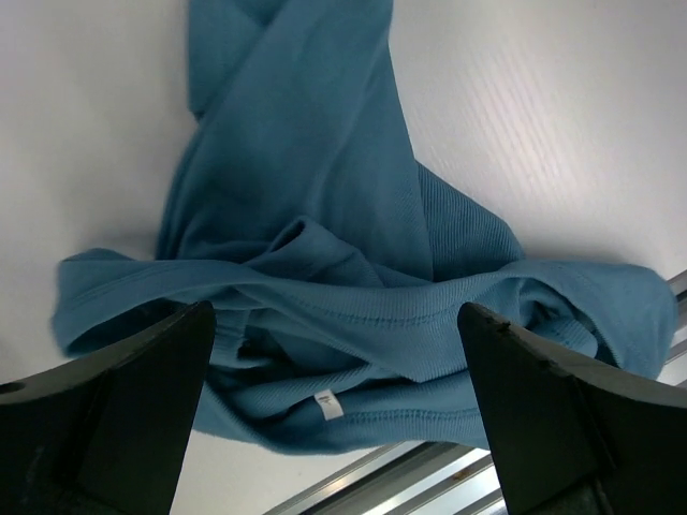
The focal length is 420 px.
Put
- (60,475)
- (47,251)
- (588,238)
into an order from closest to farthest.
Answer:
(60,475), (47,251), (588,238)

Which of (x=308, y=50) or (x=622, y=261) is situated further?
(x=622, y=261)

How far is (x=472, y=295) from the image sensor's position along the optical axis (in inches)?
7.72

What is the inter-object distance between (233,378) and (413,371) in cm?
9.4

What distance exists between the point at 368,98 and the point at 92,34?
0.13 m

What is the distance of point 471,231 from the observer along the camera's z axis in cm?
22.1

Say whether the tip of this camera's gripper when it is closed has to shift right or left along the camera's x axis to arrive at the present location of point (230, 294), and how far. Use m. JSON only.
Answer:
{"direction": "left", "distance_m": 0.049}

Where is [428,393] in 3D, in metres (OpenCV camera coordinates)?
(0.040, 0.063, 0.201)

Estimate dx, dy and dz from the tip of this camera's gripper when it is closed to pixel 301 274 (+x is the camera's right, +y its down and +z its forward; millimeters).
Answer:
(-18, -14, 37)

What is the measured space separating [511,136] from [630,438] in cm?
19.4

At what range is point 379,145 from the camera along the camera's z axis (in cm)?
19.8

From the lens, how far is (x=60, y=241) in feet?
0.69

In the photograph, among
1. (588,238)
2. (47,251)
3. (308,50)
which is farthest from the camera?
(588,238)

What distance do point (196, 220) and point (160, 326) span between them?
0.10m

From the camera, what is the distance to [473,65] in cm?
21.5

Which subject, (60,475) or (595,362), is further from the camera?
(595,362)

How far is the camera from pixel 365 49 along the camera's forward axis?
7.07 inches

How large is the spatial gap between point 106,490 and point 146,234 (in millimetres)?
153

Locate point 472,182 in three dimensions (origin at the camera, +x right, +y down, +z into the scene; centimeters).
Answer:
(7.0, -4.3, 22.9)

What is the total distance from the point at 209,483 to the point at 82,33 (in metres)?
0.25

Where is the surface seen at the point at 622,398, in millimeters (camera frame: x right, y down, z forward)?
(45, 23, 68)

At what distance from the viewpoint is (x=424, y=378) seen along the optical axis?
199 mm

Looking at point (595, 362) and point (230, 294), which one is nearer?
point (595, 362)

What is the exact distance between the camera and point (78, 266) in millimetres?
187

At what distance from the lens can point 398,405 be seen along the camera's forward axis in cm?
20.5

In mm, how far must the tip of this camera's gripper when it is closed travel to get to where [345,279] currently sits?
44

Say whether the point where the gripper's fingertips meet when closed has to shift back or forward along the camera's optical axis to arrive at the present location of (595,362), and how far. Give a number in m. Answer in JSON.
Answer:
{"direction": "back", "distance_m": 0.055}
